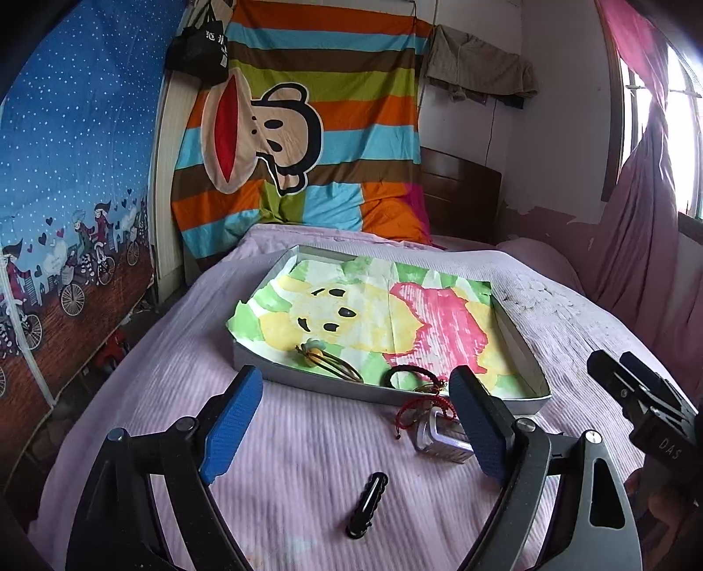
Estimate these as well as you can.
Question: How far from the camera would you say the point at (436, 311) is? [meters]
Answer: 0.391 meters

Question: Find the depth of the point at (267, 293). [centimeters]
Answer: 31.2 centimeters

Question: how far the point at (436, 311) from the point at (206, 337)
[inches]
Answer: 12.3 inches

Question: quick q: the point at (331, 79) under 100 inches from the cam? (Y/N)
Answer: Y

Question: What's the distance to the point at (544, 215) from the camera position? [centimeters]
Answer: 120.6 centimeters

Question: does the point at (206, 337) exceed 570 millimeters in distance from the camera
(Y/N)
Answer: N

